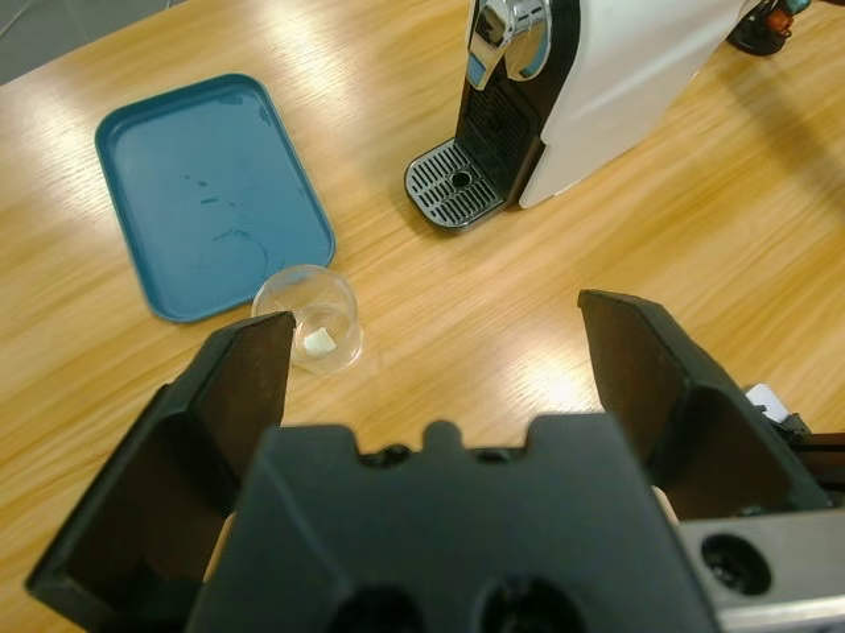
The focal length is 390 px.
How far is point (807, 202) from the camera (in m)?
0.443
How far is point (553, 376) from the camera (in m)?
0.369
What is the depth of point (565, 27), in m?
0.223
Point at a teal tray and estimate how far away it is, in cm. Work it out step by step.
Pixel: (206, 183)
Edges: (121, 228), (298, 162)
Size in pixels = sqrt((298 - 121)^2 + (228 - 162)^2) = 189 px
Real size ≈ 17.2 cm
Depth = focal length * real size / size in pixels = 390 * 17.2 / 189 = 35.5 cm
